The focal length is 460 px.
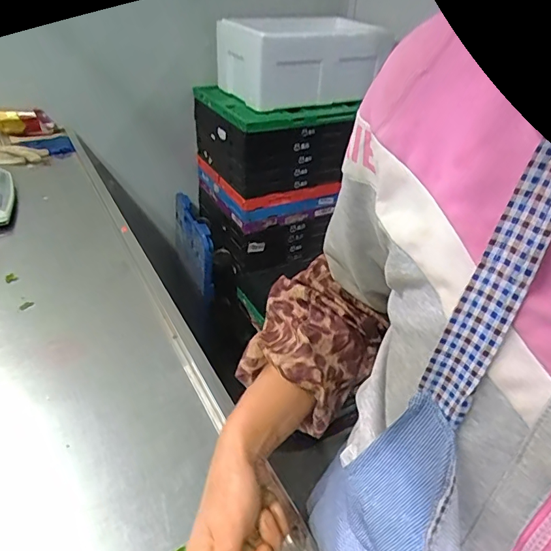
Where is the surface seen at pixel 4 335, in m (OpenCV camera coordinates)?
(-0.384, 0.086, 0.648)

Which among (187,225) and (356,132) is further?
(187,225)

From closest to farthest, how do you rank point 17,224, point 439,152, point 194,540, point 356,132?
1. point 439,152
2. point 356,132
3. point 194,540
4. point 17,224

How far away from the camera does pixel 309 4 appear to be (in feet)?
4.71

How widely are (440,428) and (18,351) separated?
60.1cm

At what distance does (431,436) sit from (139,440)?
16.01 inches

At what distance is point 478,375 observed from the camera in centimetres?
20.4

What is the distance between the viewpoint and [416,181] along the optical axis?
248 millimetres

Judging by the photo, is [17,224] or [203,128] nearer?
[17,224]

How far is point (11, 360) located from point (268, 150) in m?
0.89

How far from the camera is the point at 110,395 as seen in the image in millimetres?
594

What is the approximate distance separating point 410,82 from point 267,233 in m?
1.20

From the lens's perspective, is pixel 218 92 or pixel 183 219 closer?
pixel 218 92

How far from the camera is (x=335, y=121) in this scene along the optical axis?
1366 mm

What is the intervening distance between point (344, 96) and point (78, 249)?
2.808ft

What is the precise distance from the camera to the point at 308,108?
1.30 metres

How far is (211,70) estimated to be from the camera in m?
1.89

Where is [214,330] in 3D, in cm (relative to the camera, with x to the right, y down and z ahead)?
(-20.2, 18.1, 151.7)

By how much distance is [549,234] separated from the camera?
177mm

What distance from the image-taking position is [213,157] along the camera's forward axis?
4.701 feet

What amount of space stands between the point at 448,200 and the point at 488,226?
0.083 ft

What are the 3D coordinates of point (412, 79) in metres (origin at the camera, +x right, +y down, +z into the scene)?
(0.073, -0.104, 0.245)

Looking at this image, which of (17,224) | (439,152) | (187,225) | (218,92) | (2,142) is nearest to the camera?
(439,152)
